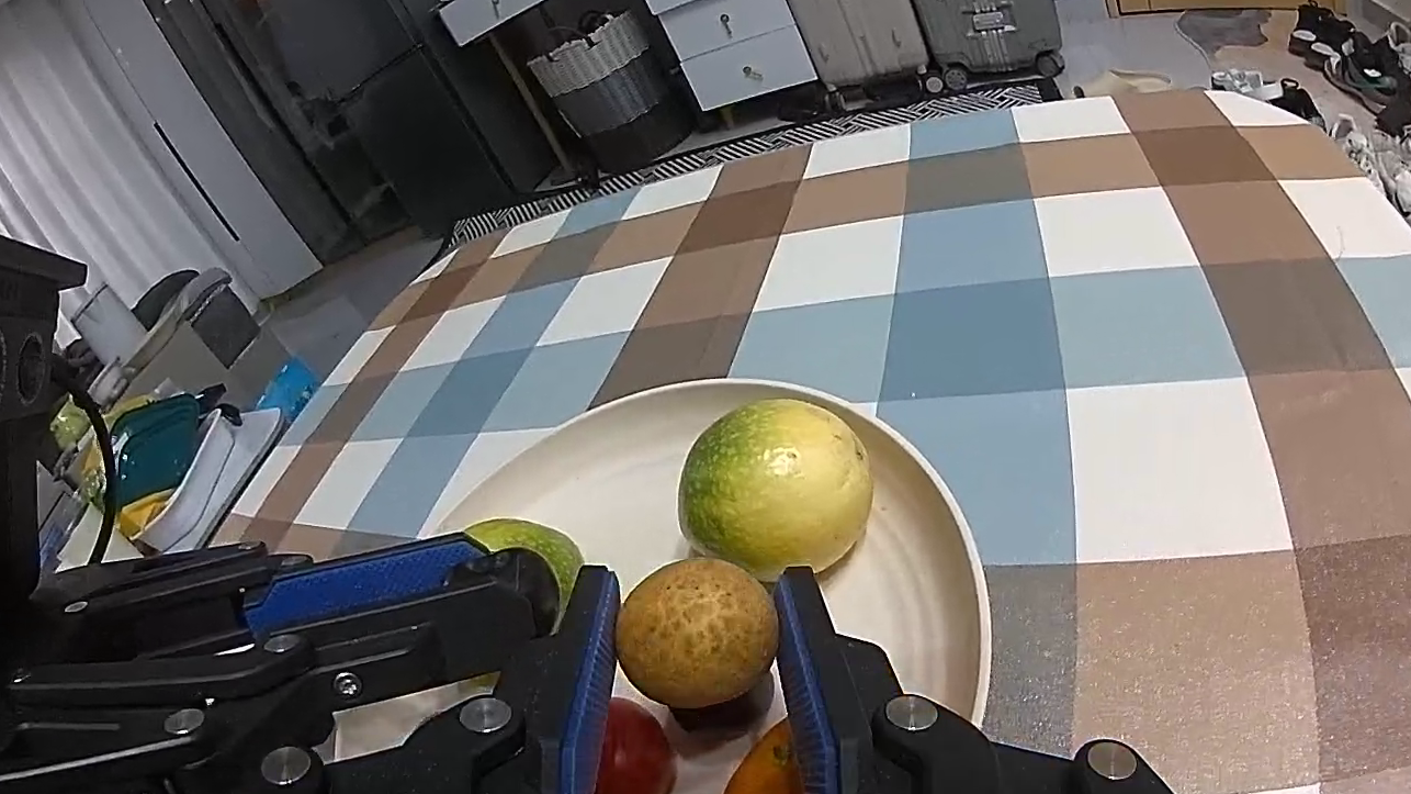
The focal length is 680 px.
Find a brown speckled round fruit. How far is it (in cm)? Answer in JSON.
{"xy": [696, 632], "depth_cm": 10.9}
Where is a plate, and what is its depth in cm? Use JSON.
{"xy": [598, 478], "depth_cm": 24.4}
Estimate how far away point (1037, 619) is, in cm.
15.1
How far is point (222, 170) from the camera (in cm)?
254.5
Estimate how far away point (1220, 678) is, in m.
0.116
